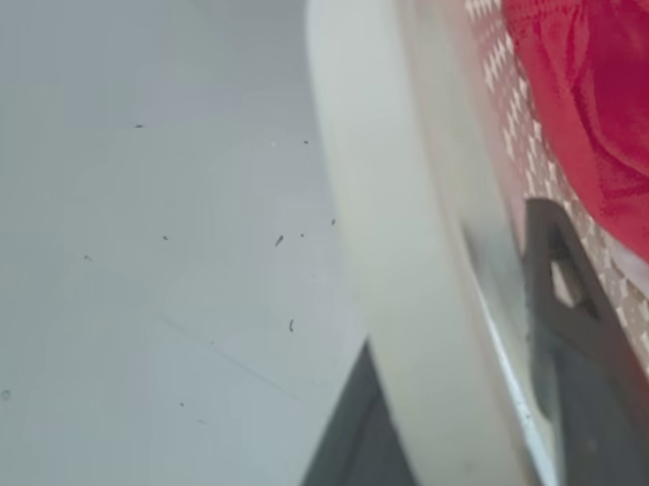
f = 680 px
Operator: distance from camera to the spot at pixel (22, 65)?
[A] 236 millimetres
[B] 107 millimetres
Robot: A
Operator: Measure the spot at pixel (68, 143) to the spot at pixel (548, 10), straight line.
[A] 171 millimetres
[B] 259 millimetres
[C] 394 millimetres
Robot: A
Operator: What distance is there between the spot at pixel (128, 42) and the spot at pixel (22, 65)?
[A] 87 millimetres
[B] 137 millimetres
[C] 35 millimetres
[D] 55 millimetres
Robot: C
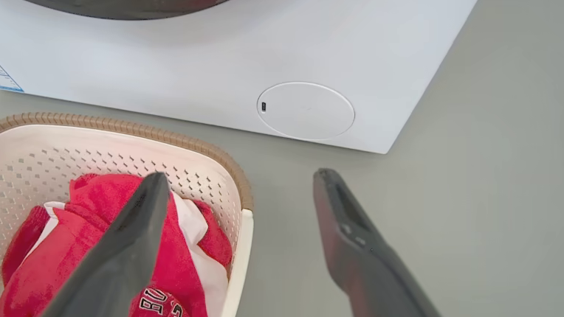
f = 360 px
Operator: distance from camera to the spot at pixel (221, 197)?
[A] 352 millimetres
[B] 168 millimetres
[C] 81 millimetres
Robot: A
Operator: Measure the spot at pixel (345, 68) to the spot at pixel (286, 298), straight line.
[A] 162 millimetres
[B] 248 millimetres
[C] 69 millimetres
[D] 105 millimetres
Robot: B
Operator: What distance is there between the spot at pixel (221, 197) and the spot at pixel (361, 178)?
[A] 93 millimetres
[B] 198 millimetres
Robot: B
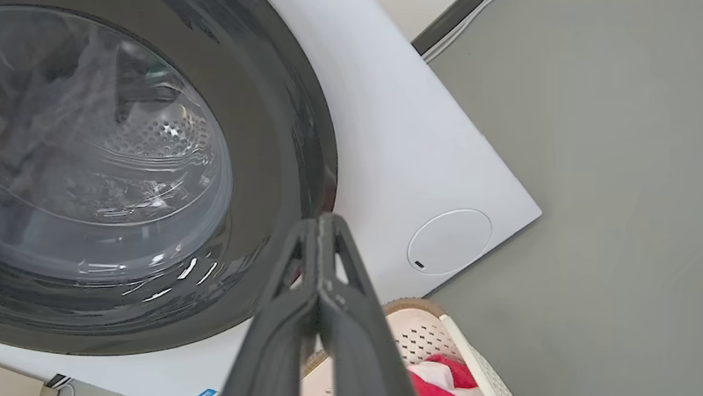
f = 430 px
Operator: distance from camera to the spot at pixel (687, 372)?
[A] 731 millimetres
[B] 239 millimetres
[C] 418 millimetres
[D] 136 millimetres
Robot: C
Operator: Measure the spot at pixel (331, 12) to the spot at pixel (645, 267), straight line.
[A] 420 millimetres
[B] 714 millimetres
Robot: A
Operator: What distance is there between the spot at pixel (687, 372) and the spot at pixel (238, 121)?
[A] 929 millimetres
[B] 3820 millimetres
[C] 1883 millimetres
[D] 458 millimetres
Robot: D
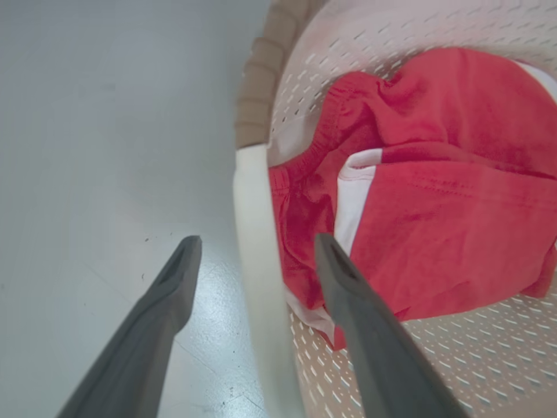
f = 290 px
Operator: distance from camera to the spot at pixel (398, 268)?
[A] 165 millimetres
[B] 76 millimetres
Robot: A
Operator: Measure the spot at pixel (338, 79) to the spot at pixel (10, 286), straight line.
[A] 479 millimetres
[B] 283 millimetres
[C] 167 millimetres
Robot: B
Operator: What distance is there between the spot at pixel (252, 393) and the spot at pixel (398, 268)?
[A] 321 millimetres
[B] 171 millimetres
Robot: B
